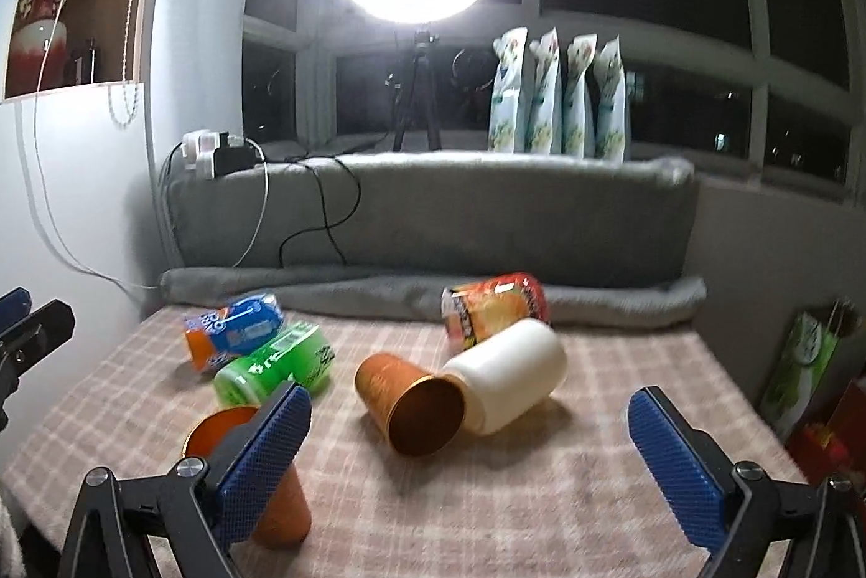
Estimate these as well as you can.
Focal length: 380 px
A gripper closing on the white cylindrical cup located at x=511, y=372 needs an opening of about 2.7in.
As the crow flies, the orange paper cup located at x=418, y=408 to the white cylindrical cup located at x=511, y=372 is 3.4in.
